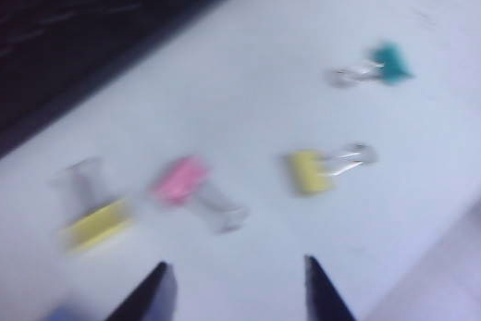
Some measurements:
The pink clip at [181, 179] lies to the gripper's left.
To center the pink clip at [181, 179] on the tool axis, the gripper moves 4.7 cm left and 7.1 cm down.
